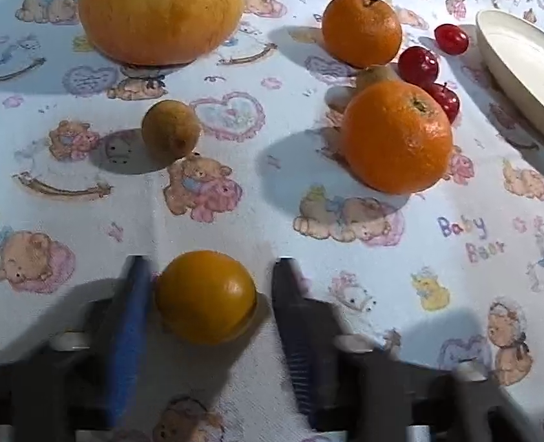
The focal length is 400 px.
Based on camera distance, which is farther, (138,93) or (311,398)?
(138,93)

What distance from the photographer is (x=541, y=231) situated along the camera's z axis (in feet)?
0.612

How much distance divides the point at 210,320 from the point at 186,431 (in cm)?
3.8

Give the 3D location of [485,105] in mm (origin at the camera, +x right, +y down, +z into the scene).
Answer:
(151, -72, 238)

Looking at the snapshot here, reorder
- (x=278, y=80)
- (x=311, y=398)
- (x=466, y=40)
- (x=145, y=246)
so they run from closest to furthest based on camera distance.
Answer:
(x=311, y=398)
(x=145, y=246)
(x=278, y=80)
(x=466, y=40)

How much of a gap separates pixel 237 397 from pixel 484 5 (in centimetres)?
40.4

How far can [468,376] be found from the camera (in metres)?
0.075

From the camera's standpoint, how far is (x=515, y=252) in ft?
0.570

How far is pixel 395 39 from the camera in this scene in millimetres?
207

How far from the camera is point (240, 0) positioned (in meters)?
0.171

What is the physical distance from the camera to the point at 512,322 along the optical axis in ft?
0.499

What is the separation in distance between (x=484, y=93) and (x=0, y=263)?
11.92 inches

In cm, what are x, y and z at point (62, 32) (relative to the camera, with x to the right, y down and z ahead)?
(-12.1, -10.9, 19.0)

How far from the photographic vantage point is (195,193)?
0.153 metres

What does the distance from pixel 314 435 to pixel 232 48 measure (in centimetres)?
19.4

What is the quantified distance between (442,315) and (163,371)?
107 millimetres

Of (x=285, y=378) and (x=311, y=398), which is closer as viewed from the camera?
(x=311, y=398)

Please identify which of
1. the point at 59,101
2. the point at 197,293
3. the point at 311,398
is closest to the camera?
the point at 311,398

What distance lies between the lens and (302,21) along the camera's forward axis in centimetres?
24.3

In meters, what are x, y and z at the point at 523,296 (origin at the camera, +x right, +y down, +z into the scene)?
(0.121, 0.040, 0.161)

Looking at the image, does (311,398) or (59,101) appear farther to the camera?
(59,101)

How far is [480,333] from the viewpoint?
14.7 centimetres

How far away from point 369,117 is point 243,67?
0.085m
